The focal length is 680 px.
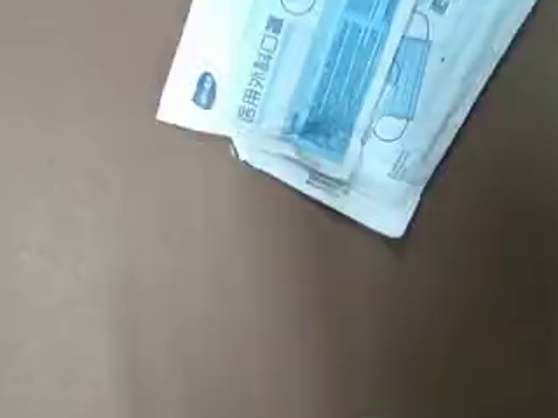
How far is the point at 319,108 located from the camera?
47.7 cm

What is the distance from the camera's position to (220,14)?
18.57 inches

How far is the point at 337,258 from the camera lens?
529 mm

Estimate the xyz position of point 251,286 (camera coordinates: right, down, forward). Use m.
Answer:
(-0.022, 0.060, 0.525)

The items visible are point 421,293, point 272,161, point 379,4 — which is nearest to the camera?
point 379,4

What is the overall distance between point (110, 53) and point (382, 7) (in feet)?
0.626

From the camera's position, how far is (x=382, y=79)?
0.479 meters

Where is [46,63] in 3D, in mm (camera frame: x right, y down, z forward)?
(-167, -105, 470)

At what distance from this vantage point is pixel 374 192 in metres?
0.507

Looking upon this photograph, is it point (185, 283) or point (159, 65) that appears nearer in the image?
point (159, 65)

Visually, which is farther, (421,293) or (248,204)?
(421,293)

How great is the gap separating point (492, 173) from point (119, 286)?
295 mm

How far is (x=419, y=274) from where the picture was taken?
0.540m

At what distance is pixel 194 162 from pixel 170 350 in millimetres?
151

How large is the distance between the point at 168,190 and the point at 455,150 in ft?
0.709

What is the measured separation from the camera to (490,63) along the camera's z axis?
49.9 centimetres

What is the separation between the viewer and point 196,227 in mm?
510

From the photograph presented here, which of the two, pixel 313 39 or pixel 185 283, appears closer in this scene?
pixel 313 39

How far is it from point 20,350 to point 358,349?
26.8cm

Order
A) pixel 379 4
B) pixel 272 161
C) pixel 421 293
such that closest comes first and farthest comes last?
pixel 379 4 < pixel 272 161 < pixel 421 293

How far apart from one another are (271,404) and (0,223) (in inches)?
10.12

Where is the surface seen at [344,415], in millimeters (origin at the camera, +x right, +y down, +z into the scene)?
(52, 168, 559)

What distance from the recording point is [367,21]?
0.467m
